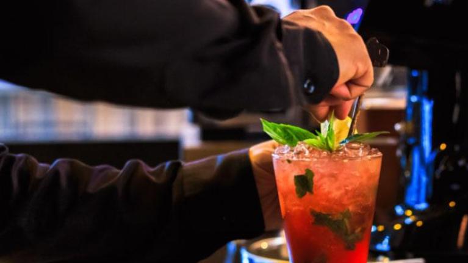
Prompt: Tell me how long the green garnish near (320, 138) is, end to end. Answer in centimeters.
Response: 10.3 cm

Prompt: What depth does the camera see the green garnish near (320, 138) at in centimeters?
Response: 78.3 cm

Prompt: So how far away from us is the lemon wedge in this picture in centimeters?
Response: 81.1 cm

